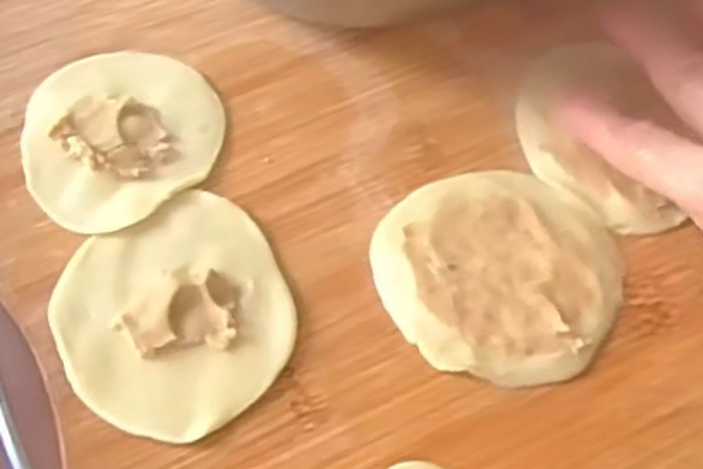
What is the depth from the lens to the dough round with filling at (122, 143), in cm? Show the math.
Edge pixels: (18, 143), (224, 143)
Real size across the line of sight: about 7.8 cm
Size in the image = 224 - 18 = 206 px
Focal length: about 960 px
Distance = focal length * real size / size in the image = 960 * 7.8 / 206 = 36.3 cm
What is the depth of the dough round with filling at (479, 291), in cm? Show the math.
Edge pixels: (371, 275), (623, 275)
Real size across the line of sight: about 8.7 cm
Size in the image = 623 - 371 = 252 px
Distance = focal length * real size / size in the image = 960 * 8.7 / 252 = 33.1 cm
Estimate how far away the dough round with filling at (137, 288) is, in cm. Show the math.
Edge pixels: (65, 376), (283, 274)
Real size across the line of sight: about 8.1 cm
Size in the image = sqrt((283 - 65)^2 + (376 - 274)^2) = 241 px
Distance = focal length * real size / size in the image = 960 * 8.1 / 241 = 32.3 cm
